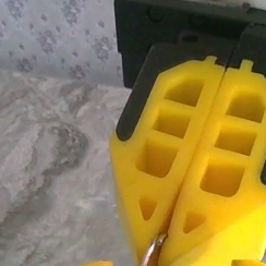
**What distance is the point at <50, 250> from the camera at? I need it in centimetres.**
Around 45.7 cm.

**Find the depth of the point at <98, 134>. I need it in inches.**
Around 24.8 in.

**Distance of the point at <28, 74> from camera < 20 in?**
No.

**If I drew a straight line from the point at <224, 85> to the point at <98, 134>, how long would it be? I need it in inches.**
Around 20.1 in.

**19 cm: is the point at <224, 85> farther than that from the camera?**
No.

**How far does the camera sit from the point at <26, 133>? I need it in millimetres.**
Around 637 mm.

